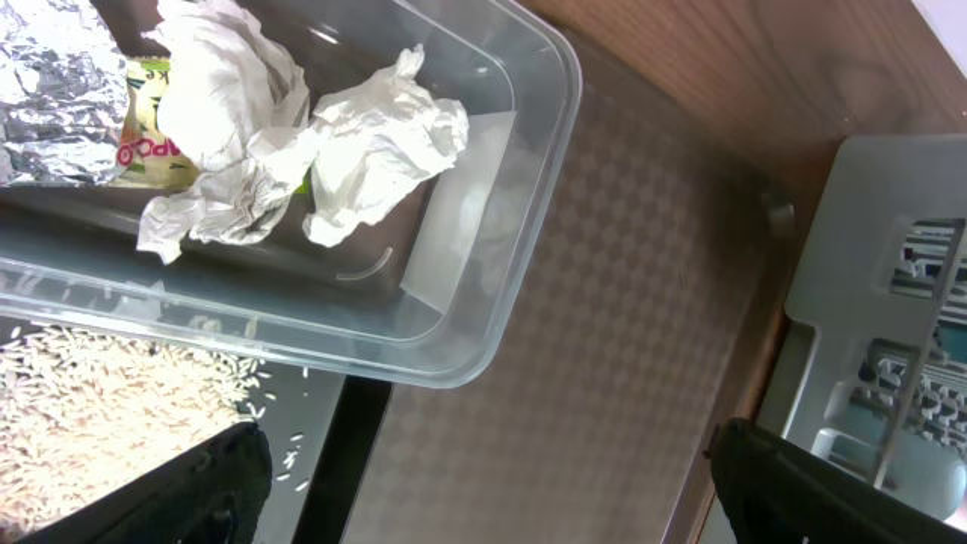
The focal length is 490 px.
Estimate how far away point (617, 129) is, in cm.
30.8
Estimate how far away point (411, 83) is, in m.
0.192
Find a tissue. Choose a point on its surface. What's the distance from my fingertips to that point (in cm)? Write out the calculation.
Where the fingertips would meet: at (482, 446), depth ≈ 9.5 cm
Tissue: at (390, 130), depth ≈ 18.4 cm
Forward = object depth − fingertip depth = 18.4 − 9.5 = 8.9 cm
Right of the fingertips ≈ -3.5 cm
Down from the fingertips ≈ -8.7 cm
Total distance = √(forward² + right² + down²) = √(8.9² + (-3.5)² + (-8.7)²) = 12.9 cm
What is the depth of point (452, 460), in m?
0.292
